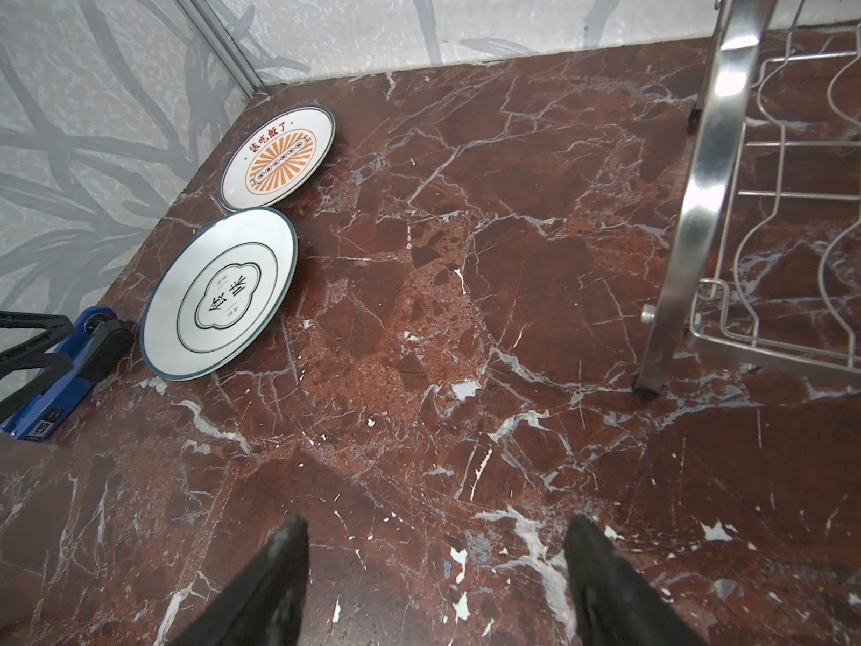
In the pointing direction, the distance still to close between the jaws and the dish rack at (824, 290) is 14 centimetres.
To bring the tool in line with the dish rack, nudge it right.
